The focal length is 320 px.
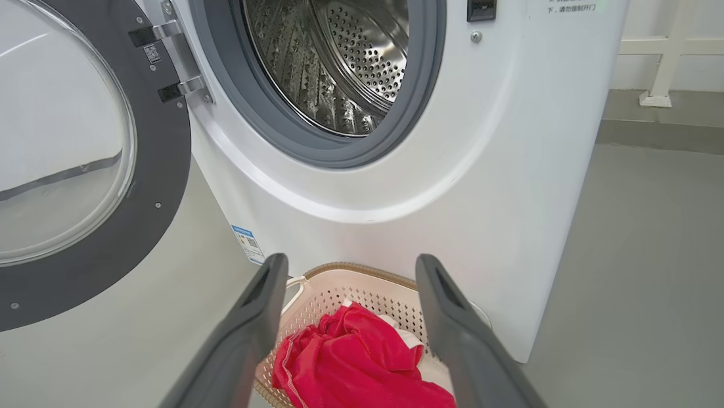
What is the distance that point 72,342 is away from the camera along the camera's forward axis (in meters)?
0.669

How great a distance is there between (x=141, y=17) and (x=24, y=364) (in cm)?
79.4

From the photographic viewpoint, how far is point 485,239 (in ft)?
1.263

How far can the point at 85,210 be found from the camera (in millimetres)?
428

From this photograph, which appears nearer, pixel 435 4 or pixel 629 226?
pixel 435 4

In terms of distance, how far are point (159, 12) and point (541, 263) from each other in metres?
0.599

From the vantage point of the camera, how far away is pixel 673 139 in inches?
36.86

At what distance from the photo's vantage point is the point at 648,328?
52.1 centimetres

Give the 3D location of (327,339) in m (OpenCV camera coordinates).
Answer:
(-0.049, 0.194, 0.448)

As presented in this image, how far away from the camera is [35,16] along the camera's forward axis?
35.7cm

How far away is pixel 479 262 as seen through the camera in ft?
1.337

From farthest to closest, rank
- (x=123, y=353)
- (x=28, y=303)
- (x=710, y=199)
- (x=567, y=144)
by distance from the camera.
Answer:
(x=710, y=199), (x=123, y=353), (x=28, y=303), (x=567, y=144)

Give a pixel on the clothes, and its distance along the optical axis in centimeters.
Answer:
[355,370], 41.0 centimeters

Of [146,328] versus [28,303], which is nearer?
[28,303]

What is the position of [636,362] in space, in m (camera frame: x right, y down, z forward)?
(0.412, 0.236, 0.478)

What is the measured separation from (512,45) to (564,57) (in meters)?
0.040

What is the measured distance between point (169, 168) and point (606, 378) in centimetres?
73.0

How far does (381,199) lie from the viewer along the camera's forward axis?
456 millimetres
